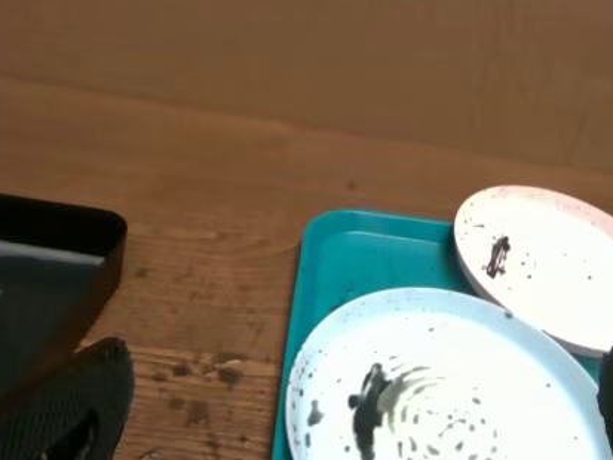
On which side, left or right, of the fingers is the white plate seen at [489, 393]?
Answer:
Right, that's it.
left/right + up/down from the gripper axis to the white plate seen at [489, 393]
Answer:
The gripper should go 7.6 centimetres right and 16.8 centimetres down.
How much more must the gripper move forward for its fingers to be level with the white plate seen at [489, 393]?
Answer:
14.1 centimetres along the approach axis.
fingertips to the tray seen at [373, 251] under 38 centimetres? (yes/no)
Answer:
yes
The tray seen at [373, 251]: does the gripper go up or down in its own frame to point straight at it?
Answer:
For pointing at the tray seen at [373, 251], the required vertical shift in gripper coordinates is down.
